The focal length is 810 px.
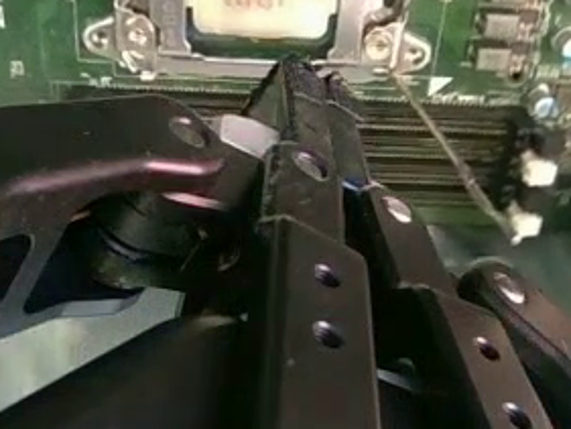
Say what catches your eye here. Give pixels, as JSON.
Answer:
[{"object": "thin wire lever", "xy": [468, 179]}]

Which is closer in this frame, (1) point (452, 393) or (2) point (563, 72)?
(1) point (452, 393)

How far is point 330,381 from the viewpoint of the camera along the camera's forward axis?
0.252 feet

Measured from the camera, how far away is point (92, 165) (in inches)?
3.70

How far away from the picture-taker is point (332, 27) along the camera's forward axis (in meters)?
0.229

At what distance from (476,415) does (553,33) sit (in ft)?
0.592

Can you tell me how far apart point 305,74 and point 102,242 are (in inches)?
2.57

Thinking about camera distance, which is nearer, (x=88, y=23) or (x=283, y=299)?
(x=283, y=299)

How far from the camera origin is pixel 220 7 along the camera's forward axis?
22.1cm

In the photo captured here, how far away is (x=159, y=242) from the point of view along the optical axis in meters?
0.109

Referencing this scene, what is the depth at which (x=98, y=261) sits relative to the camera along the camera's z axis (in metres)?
0.106

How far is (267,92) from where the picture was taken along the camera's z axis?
0.154m

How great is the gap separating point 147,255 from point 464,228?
187mm

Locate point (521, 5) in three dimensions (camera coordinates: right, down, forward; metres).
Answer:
(0.068, -0.060, 0.231)

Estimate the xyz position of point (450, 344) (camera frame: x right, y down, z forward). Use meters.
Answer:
(0.018, 0.015, 0.093)

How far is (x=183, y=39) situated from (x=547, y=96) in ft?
0.359

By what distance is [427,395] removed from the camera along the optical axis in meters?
0.093

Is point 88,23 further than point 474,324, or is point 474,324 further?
point 88,23
